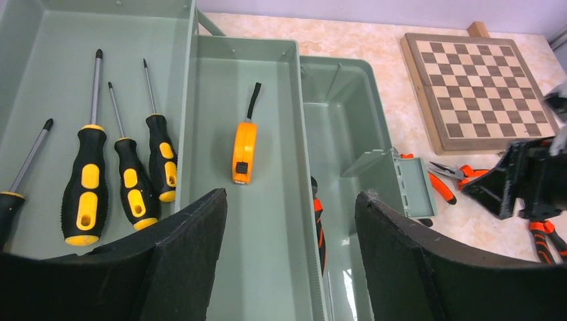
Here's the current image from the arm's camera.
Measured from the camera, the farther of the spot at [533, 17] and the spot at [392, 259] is the spot at [533, 17].
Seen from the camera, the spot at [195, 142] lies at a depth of 344 mm.
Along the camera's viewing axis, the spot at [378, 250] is 109 mm out.
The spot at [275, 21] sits 619 mm from the camera.
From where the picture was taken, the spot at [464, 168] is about 529 mm away.
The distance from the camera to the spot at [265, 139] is 360 mm.
